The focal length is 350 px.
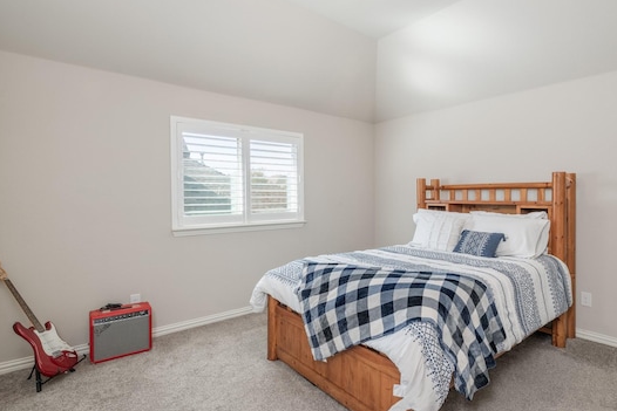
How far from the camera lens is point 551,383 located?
7.05 ft

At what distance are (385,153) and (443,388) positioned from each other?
3.44m

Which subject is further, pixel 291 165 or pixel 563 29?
pixel 291 165

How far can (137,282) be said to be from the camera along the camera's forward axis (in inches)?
120

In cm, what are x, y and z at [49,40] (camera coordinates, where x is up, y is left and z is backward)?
(117, 182, -253)

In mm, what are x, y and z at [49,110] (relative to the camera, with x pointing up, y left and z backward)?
(705, 1909, -2667)

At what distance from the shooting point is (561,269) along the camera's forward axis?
8.66 ft

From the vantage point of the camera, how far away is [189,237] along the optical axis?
10.8 ft

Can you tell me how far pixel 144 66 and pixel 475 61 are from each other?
2.90 metres

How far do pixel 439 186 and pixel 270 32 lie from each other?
2337mm

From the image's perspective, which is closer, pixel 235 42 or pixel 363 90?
pixel 235 42

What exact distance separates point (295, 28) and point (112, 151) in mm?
1852

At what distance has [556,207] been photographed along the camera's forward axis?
2.72m

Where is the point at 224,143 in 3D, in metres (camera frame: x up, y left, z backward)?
(0.62, 0.82, -3.47)

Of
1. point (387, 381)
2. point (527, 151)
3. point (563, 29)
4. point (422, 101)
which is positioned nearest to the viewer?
point (387, 381)

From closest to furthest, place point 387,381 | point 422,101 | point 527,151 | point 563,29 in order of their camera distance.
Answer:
point 387,381 < point 563,29 < point 527,151 < point 422,101

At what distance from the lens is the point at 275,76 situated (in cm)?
342

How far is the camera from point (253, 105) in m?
3.63

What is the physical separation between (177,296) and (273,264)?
40.4 inches

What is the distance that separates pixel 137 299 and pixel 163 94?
1797 millimetres

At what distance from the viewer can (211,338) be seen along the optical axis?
3.03 m

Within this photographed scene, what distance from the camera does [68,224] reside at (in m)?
2.75

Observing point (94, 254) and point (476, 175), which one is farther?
point (476, 175)
